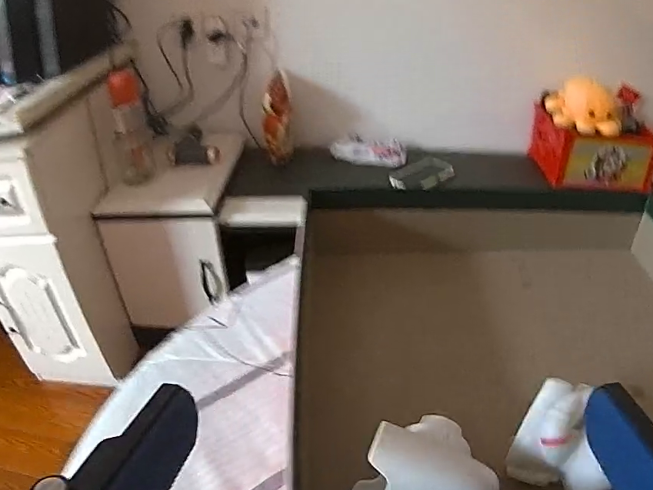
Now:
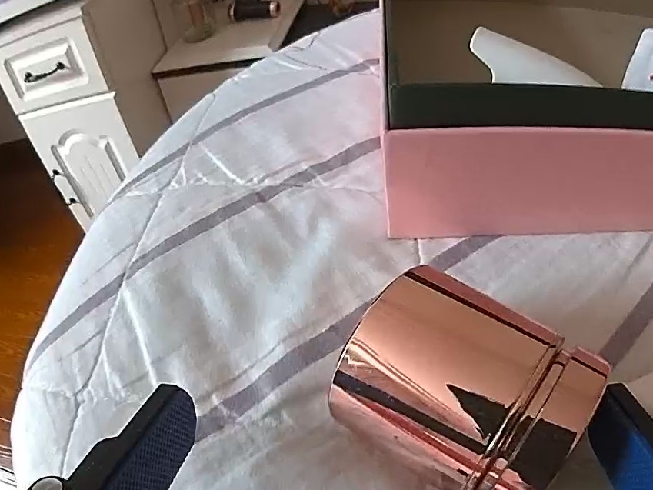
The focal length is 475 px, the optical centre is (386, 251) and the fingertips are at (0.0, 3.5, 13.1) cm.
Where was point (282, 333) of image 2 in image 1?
out of view
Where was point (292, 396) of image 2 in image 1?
out of view
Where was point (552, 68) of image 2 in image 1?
[441, 474]
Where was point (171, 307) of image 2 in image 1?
out of view
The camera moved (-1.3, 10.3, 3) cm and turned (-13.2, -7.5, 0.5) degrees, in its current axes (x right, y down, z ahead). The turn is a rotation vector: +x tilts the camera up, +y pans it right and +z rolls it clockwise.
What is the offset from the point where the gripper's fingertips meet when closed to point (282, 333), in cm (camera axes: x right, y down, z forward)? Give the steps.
Same point in image 1: out of view, so can't triangulate
Estimated depth ≈ 13.6 cm
Right of the camera = (x - centre x) · depth / focal length = (282 - 386) · 13.6 / 475 = -3.0 cm
Down from the camera = (y - centre y) · depth / focal length = (333 - 251) · 13.6 / 475 = 2.3 cm
Offset = (right, down, depth) - fingertips = (-3.0, 2.3, 13.6) - (0.0, 3.5, 13.1) = (-3.0, -1.2, 0.5) cm
Would the fingertips close on that exact spot? maybe
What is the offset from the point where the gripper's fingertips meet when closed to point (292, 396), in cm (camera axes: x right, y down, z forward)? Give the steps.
Same point in image 1: out of view, so can't triangulate
Estimated depth ≈ 12.3 cm
Right of the camera ≈ -2.6 cm
Down from the camera ≈ 3.9 cm
Offset = (right, down, depth) - fingertips = (-2.6, 3.9, 12.3) - (0.0, 3.5, 13.1) = (-2.6, 0.4, -0.8) cm
Would the fingertips close on that exact spot? maybe
